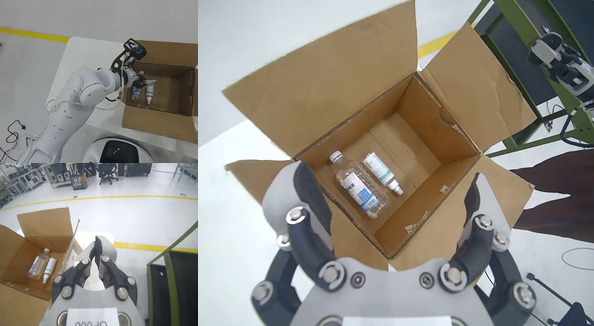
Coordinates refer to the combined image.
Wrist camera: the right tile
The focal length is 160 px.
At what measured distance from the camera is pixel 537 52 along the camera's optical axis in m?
0.280

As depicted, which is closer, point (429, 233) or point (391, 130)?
point (429, 233)

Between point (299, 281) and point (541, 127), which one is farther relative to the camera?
point (541, 127)

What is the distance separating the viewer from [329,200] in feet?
0.858

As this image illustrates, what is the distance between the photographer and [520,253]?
4.297 feet

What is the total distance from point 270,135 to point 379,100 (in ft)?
0.647

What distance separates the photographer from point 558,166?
2.274 ft

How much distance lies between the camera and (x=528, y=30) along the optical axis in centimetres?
54.8

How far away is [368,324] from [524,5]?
3.674ft

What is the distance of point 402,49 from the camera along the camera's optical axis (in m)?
0.291

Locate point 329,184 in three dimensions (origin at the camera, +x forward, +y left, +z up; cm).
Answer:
(40.1, 16.6, -5.4)

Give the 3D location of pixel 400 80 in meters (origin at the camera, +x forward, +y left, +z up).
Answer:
(0.331, -0.009, 0.170)

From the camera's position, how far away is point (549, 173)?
73.0cm

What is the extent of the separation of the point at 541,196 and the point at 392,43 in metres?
1.835

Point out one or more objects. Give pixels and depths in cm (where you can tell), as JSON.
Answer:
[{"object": "white spray bottle", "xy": [381, 172], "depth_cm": 41.8}, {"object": "clear plastic bottle", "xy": [358, 189]}]

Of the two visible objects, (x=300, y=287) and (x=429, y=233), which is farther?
(x=300, y=287)

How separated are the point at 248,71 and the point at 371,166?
1.131 m

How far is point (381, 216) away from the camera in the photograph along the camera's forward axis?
430mm
